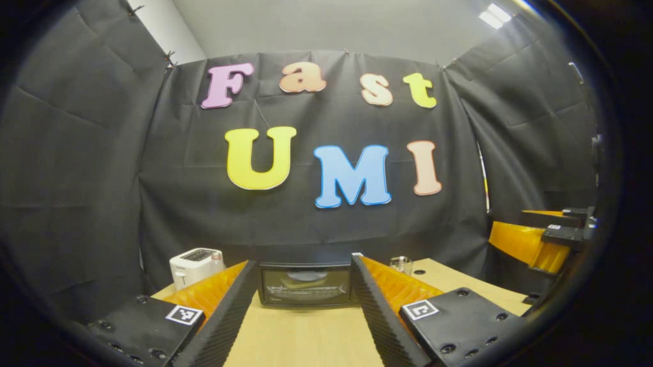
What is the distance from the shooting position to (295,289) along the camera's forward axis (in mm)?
545

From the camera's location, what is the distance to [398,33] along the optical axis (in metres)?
1.936

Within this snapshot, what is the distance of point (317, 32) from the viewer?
2046 mm

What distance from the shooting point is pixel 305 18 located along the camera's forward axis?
1.819m

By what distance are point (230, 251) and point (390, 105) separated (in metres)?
1.291

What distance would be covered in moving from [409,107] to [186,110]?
4.595 feet

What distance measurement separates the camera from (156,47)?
0.821m

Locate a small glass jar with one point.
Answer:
(401, 264)

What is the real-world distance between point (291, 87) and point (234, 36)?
7.457ft

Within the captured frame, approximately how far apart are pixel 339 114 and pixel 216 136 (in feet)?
2.282

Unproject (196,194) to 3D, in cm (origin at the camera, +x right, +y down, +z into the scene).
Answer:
(-64.3, 7.2, 88.0)

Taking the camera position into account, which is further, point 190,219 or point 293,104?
point 293,104

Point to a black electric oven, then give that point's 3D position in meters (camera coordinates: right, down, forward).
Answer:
(305, 285), at (-0.050, 0.347, 0.545)

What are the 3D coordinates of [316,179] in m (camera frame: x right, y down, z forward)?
(-0.046, -0.023, 0.993)

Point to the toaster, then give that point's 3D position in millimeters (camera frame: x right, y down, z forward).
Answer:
(195, 264), at (-427, 327, 543)

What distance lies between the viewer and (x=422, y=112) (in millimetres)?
1152

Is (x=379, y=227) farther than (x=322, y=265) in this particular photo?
Yes

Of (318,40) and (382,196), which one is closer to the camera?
(382,196)

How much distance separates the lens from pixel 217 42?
2.082m

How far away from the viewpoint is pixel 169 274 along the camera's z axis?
80.0cm
